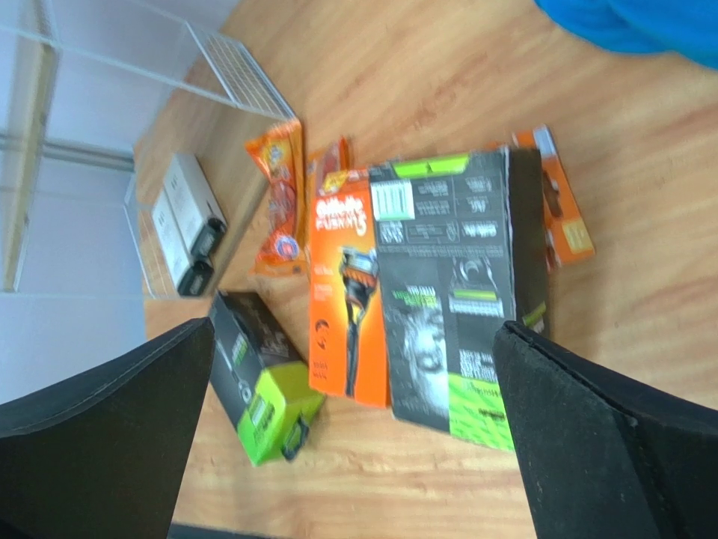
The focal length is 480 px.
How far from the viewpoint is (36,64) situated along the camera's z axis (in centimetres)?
40.6

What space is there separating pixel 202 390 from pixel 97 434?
0.06 m

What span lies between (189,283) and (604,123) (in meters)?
0.54

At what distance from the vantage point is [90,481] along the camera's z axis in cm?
8.1

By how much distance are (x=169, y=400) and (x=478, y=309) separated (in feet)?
0.70

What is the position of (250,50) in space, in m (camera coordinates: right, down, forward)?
(-0.147, -0.296, 0.647)

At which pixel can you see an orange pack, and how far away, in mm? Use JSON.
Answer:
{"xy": [559, 213], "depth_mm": 325}

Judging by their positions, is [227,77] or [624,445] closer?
[624,445]

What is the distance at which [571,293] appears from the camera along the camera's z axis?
1.065 ft

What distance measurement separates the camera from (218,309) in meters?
0.57

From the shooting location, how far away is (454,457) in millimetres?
386

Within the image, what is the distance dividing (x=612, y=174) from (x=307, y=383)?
337 mm

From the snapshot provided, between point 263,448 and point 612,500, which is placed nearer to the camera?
point 612,500

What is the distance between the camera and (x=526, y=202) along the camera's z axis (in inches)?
11.19

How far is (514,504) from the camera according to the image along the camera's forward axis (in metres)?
0.35

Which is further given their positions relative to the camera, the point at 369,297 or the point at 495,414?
the point at 369,297

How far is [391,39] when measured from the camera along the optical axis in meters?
0.45

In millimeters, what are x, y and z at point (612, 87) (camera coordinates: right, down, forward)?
(163, -117, 310)
